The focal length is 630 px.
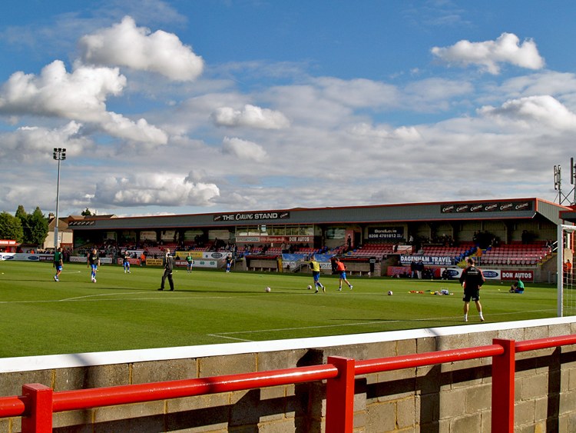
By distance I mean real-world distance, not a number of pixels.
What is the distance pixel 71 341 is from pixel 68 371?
9.61 meters

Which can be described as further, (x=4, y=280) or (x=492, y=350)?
(x=4, y=280)

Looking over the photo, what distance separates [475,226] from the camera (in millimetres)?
59531

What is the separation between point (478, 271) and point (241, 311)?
747 centimetres

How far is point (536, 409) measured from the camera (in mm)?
7625

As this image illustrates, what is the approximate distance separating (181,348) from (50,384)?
1176 mm

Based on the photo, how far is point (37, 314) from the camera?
59.5ft

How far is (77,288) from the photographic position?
29266 millimetres

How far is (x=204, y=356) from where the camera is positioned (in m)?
5.00

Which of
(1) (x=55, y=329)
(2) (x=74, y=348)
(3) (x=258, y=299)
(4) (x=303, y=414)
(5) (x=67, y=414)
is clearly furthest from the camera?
(3) (x=258, y=299)

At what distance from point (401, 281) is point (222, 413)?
4242 centimetres

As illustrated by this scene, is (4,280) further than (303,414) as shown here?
Yes

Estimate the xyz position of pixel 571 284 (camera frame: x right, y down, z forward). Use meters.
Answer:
(10.09, 2.41, 22.34)

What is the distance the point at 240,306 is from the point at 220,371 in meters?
17.2

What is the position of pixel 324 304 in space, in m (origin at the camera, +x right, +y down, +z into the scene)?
(1.37, 3.33, 23.61)

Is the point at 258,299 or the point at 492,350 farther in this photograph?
the point at 258,299

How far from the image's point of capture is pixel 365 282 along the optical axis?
42000mm

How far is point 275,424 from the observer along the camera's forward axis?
17.3 ft

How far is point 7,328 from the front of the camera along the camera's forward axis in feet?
49.6

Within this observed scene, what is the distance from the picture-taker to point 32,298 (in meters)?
23.9

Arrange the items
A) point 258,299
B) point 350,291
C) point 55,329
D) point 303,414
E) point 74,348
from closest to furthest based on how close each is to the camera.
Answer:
point 303,414, point 74,348, point 55,329, point 258,299, point 350,291

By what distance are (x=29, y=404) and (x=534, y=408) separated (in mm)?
6318

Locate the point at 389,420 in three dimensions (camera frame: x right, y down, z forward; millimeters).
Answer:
(964, 1929, 5938)
